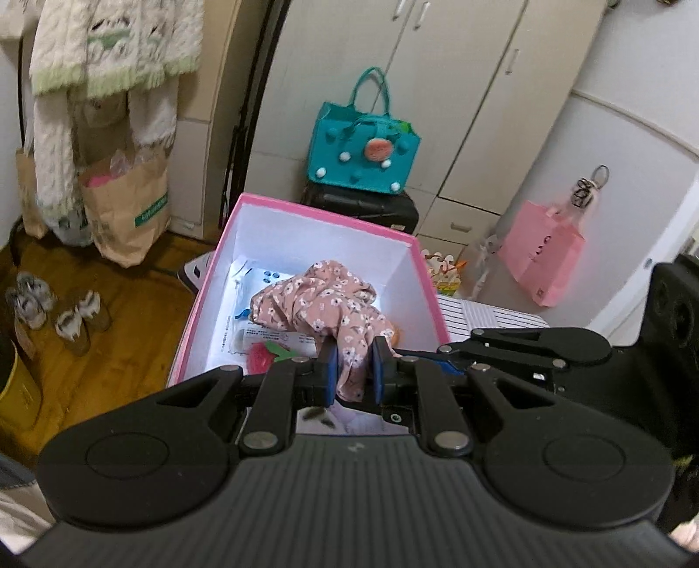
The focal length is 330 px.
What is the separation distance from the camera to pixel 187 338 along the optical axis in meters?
0.19

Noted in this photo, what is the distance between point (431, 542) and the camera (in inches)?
1.31

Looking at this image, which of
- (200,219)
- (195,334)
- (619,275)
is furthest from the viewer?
(200,219)

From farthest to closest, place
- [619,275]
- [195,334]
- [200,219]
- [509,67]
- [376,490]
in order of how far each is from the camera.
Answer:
[200,219] → [509,67] → [619,275] → [195,334] → [376,490]

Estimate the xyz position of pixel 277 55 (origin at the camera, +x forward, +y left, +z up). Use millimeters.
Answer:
(793, 224, 630)

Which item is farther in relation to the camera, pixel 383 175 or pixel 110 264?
pixel 110 264

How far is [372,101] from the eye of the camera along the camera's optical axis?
93.4 centimetres

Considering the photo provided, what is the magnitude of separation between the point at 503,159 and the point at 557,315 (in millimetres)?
615

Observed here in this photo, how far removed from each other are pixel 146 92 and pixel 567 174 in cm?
146.8

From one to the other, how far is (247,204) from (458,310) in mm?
341

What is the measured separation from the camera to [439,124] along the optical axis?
3.305ft

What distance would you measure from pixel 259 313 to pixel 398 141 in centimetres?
80.0

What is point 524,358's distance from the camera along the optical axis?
148 mm

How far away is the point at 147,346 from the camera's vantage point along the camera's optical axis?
906 mm

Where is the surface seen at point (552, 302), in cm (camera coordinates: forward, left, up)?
(92.8, -65.3, -10.5)

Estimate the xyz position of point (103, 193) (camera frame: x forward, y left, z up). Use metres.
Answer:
(0.725, 0.722, 0.222)

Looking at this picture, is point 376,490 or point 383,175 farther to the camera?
point 383,175

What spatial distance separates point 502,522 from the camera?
3.5cm

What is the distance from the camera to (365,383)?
0.475 feet

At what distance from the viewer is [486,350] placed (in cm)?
16.0

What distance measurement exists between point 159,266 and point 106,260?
0.807 ft

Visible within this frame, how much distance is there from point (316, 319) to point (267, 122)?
37.24 inches

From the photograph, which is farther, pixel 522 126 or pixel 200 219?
pixel 200 219
